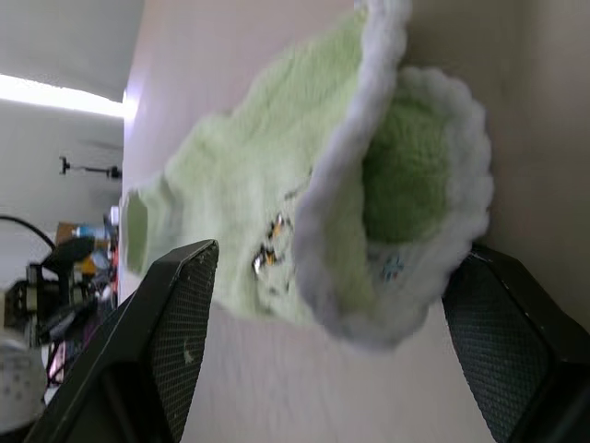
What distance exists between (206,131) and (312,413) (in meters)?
0.155

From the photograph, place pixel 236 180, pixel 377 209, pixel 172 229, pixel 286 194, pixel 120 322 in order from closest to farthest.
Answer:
1. pixel 120 322
2. pixel 377 209
3. pixel 286 194
4. pixel 236 180
5. pixel 172 229

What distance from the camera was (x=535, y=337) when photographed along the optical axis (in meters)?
0.060

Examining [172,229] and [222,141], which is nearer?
[222,141]

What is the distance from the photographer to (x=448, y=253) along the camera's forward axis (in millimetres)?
79

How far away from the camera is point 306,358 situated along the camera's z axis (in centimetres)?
14.1

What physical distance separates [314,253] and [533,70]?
0.210ft

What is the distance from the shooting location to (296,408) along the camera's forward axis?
0.477ft

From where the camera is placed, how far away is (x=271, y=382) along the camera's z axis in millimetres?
162

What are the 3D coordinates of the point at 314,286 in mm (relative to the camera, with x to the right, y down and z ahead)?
(5, 14, 76)

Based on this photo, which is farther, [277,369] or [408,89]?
[277,369]

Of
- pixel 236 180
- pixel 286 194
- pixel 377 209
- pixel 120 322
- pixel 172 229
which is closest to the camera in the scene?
pixel 120 322

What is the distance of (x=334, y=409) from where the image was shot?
126 mm

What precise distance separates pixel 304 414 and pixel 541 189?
114 millimetres

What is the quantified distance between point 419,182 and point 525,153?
25 mm

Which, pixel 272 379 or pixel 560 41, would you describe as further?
pixel 272 379

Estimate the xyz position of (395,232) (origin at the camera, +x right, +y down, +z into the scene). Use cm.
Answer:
(2.5, 0.3, 8.7)

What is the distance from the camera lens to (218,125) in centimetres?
20.0

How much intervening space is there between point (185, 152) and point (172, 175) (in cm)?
3.3

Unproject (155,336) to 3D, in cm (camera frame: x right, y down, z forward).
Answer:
(-2.2, 1.9, 5.9)

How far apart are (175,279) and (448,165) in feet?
0.208

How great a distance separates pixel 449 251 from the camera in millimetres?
79

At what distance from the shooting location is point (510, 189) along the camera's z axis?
0.085m
